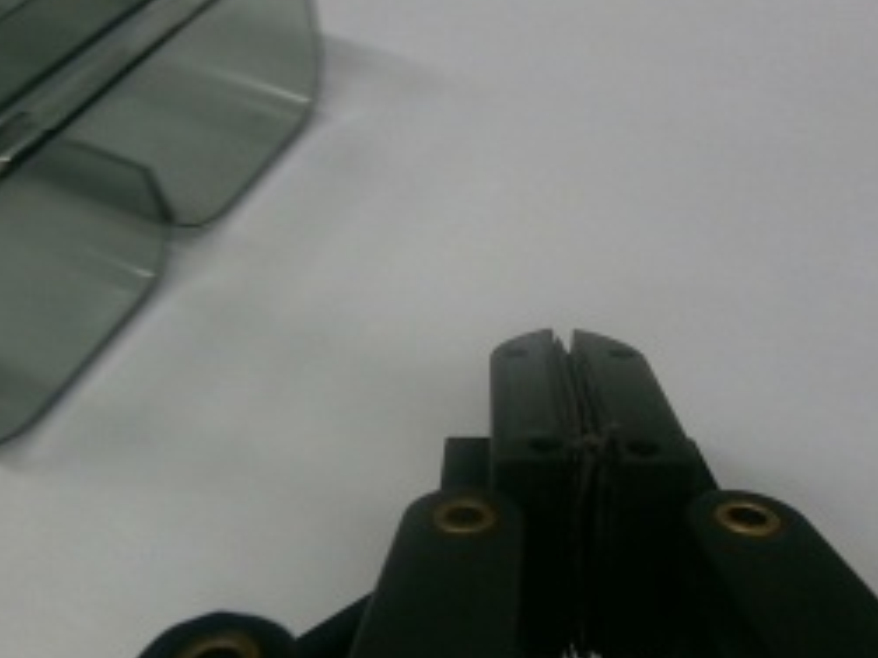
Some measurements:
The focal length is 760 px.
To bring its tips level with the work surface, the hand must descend 3.2 cm.
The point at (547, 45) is 0.0 cm above the work surface.
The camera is 12.9 cm above the work surface.
